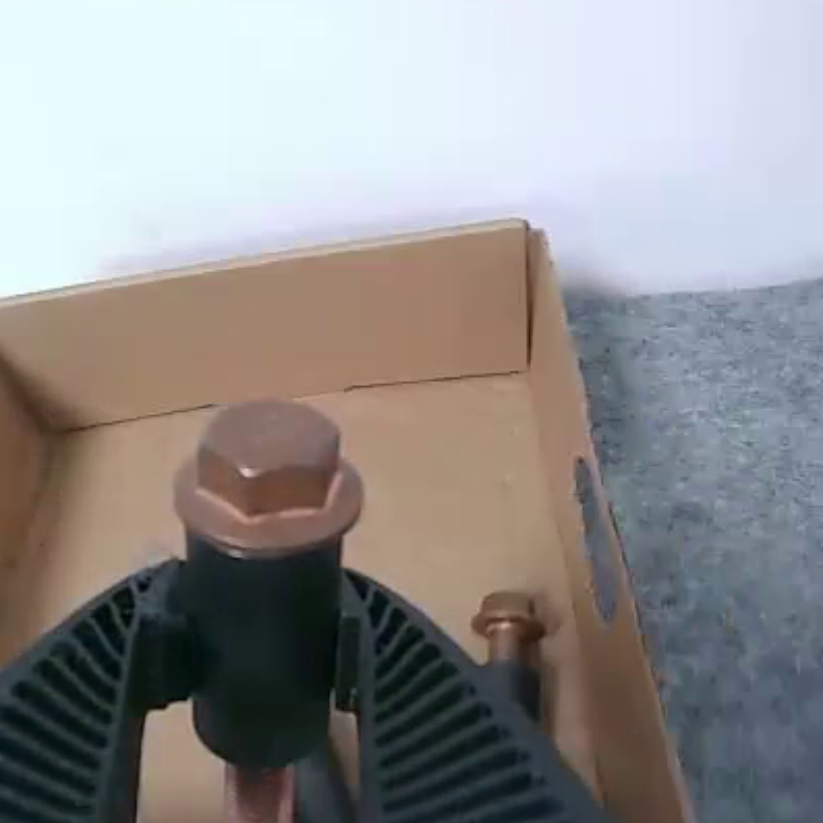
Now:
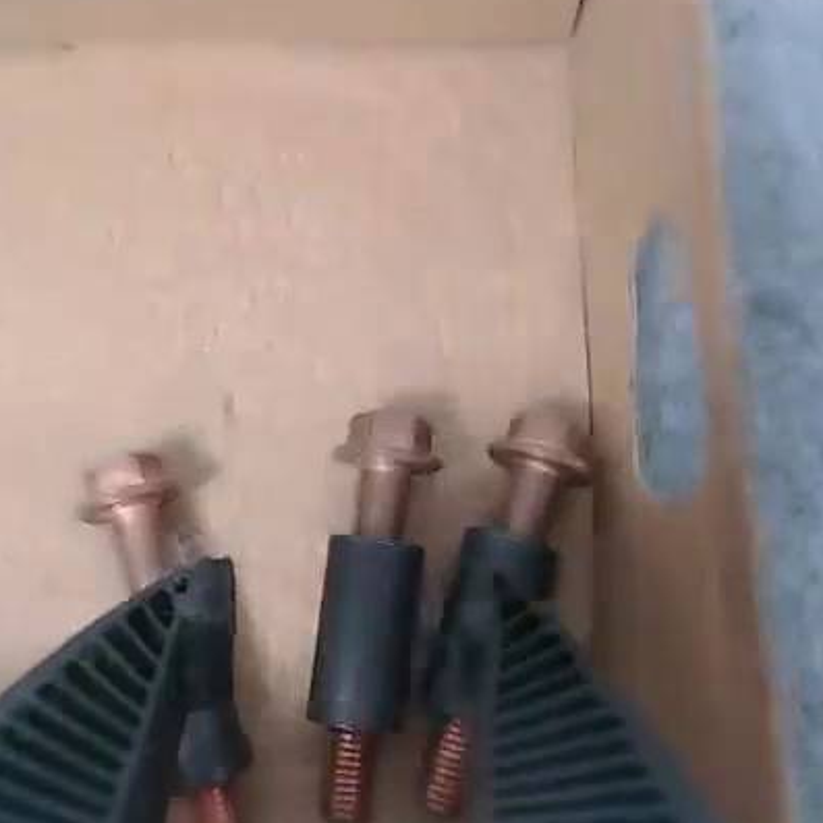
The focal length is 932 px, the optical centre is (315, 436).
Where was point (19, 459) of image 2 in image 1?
hidden
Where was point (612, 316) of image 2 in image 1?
[571, 521]
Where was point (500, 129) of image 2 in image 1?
[490, 424]
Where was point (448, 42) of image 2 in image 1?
[450, 378]
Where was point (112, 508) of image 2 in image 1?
hidden
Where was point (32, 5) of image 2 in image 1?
[196, 384]
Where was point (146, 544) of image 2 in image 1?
hidden
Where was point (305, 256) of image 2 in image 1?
[372, 511]
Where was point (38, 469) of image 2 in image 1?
hidden
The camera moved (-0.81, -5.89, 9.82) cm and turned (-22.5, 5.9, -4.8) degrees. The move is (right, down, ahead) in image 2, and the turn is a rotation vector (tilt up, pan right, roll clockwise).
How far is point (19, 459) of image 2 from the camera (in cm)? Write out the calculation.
In image 1: hidden, so can't triangulate
Depth by eye: about 20.3 cm
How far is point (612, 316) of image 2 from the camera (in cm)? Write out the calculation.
In image 1: (571, 521)
Lens distortion: small
Corrected for the turn = (571, 521) rotated by (22.5, -5.9, 4.8) degrees = (485, 166)
Parallax in y = 166 - 316 = -150 px
Pixels from centre = 166 - 436 = -270 px
Depth = (focal length * move down - pixels from centre * move ahead) / parallax = (932 * (-5.89) - (-270) * 9.82) / (-150) = (-5489.48 - (-2651.4)) / (-150) = -2838.08 / (-150) = 18.9 cm
